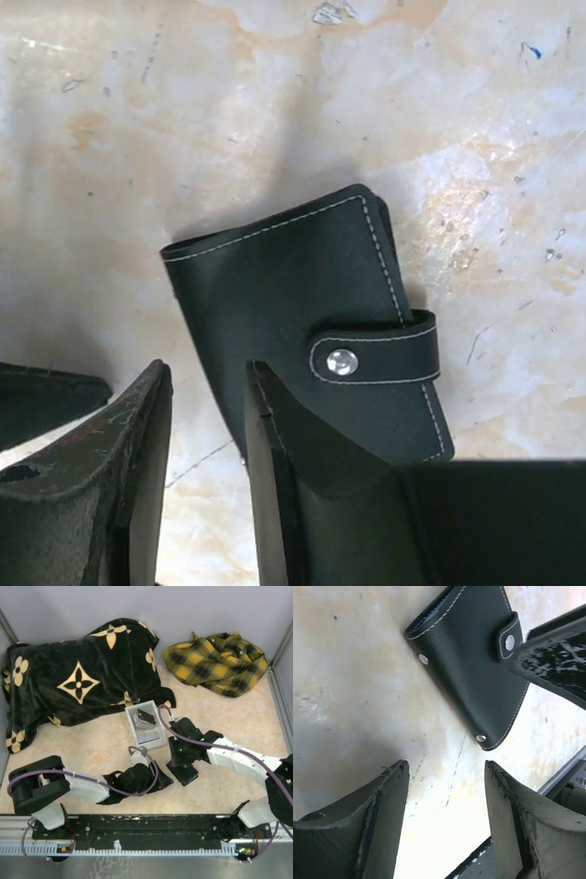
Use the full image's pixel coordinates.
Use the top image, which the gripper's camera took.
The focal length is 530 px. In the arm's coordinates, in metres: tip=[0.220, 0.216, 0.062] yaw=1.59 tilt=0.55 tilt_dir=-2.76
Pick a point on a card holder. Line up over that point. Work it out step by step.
Card holder: pixel (293, 307)
Where the gripper would land: (232, 322)
Error right in the image ≈ 0.020 m
Error up in the image ≈ 0.008 m
Image right, in the arm's axes = (cos(yaw), sin(yaw)) = (cos(1.59), sin(1.59)) = (-0.019, 1.000)
Image up, in the arm's axes = (-sin(yaw), cos(yaw)) = (-1.000, -0.019)
Move = error right × image right + error up × image up = 0.020 × (-0.019, 1.000) + 0.008 × (-1.000, -0.019) = (-0.008, 0.020) m
Target = tip + move = (0.220, 0.216) + (-0.008, 0.020) = (0.212, 0.236) m
Length of the move = √((-0.008)² + 0.020²) = 0.022 m
Lined up already (within 0.02 m)? 0.022 ≥ 0.02, so no
